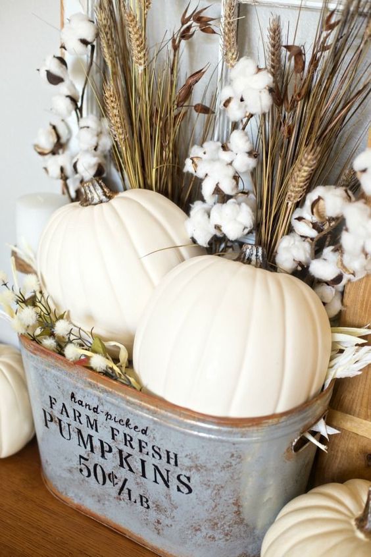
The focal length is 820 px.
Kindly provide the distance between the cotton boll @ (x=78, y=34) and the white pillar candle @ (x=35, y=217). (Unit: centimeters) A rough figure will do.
roughly 28 cm
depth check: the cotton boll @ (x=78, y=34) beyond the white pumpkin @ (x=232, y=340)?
yes
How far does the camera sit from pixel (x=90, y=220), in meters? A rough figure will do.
roughly 1.08 m
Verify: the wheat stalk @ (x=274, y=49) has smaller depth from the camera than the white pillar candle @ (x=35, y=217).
yes
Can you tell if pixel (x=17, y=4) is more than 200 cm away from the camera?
no
